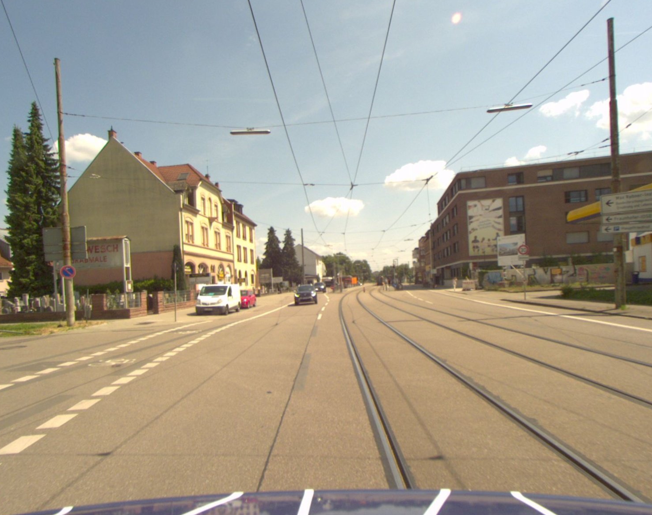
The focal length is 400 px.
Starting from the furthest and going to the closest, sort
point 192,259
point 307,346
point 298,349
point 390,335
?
point 192,259
point 390,335
point 307,346
point 298,349

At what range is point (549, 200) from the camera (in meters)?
60.1

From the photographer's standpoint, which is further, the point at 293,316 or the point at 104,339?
the point at 293,316

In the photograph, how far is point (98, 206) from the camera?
37433 millimetres

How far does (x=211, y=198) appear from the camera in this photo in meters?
45.2

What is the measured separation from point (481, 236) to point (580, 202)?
13.6 meters

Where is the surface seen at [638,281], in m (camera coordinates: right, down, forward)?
(22.51, 1.80, 30.11)

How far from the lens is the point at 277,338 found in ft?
40.4

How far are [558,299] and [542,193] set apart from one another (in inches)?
1588

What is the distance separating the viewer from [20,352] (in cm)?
1108

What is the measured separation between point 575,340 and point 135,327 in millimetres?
16712

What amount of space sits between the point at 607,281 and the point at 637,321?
25766 mm

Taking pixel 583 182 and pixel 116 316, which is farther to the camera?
pixel 583 182

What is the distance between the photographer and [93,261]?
2216 cm

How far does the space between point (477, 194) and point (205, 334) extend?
56.4 m

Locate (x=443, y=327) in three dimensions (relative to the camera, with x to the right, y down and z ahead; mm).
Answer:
(3956, 2404, 13744)

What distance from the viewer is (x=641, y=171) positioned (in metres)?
57.7

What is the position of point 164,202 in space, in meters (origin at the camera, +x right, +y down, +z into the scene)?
(-15.00, -5.01, 36.92)

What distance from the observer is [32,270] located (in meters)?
34.8

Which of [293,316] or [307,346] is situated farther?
[293,316]

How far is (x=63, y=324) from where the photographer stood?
18.9m

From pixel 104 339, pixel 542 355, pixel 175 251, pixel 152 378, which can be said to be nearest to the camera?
pixel 152 378

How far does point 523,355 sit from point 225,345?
24.7ft
